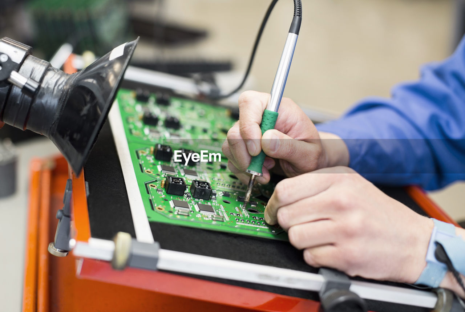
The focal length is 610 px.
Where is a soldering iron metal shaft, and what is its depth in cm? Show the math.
Position in the image: (272, 105)
Opposite edges: (244, 207), (293, 33)
Apparent size = √((293 − 244)² + (207 − 33)²) = 181 px
Real size ≈ 15.8 cm
Depth = focal length × real size / apparent size = 610 × 15.8 / 181 = 53.2 cm
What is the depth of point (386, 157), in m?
0.713
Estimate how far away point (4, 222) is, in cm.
73.1
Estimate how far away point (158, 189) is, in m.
0.525
